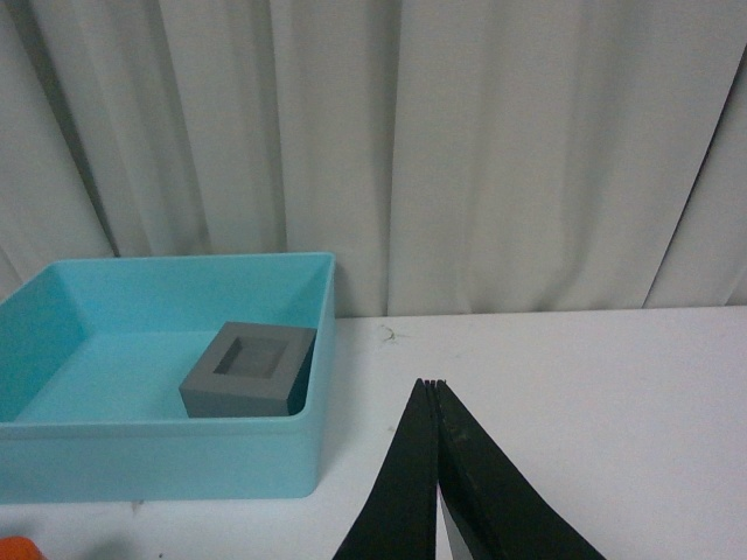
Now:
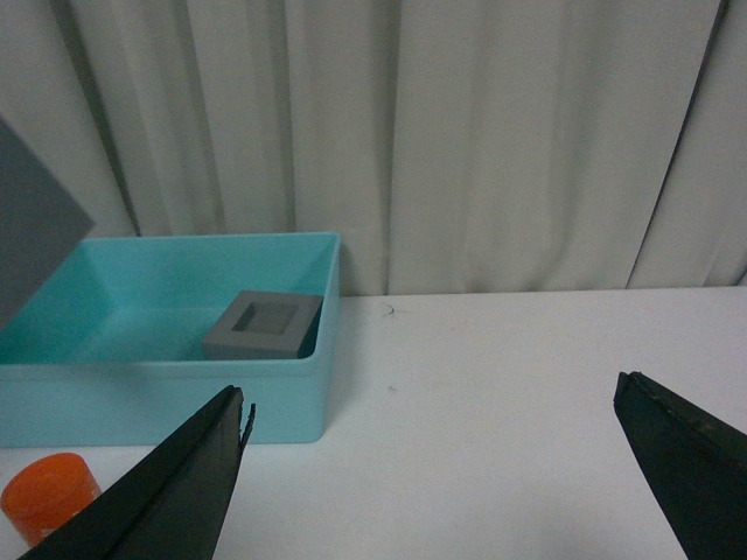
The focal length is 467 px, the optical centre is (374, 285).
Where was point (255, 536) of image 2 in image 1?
out of view
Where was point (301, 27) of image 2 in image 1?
[288, 29]
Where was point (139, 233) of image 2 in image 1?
[116, 253]
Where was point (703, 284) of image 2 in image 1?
[726, 302]
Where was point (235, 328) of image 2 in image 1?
[217, 370]
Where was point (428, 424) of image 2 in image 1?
hidden
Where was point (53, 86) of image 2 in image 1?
[11, 96]
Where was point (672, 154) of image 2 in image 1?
[700, 166]
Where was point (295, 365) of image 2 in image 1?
[285, 423]
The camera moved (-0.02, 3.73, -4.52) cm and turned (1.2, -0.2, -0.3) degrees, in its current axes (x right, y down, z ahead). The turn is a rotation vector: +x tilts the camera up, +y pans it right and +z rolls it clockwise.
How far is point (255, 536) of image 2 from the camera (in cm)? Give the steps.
Match in image 1: out of view, so can't triangulate
Estimated depth ≈ 34.2 cm
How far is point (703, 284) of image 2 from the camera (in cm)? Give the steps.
Match in image 1: (726, 302)
Lens distortion: small
Without the rotation = (726, 302) rotated by (-1.2, 0.2, 0.3) degrees = (729, 314)
Disparity in y = 314 - 284 = 30 px
Pixels from centre = 314 - 285 = 29 px
Depth = (focal length × move down - pixels from centre × move ahead) / disparity = (467 × 3.73 - 29 × (-4.52)) / 30 = (1741.91 - (-131.08)) / 30 = 1872.99 / 30 = 62.4 cm
